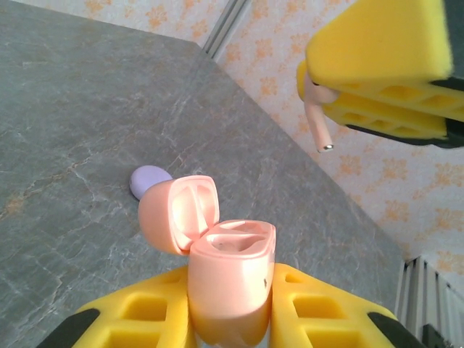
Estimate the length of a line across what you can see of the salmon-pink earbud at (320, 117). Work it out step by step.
Real size ≈ 2.4 cm
Edges: (319, 151), (321, 86)
Size in the image = √((321 - 319)² + (151 - 86)²) = 65 px
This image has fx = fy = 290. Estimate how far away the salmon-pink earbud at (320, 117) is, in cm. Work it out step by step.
Distance from the camera = focal length · real size / size in the image = 290 · 2.4 / 65 = 10.7 cm
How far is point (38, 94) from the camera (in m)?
0.322
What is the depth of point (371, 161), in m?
0.636
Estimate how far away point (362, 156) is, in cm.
64.4
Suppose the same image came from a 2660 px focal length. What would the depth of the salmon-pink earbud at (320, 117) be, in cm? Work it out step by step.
Distance from the camera = focal length · real size / size in the image = 2660 · 2.4 / 65 = 98.2 cm
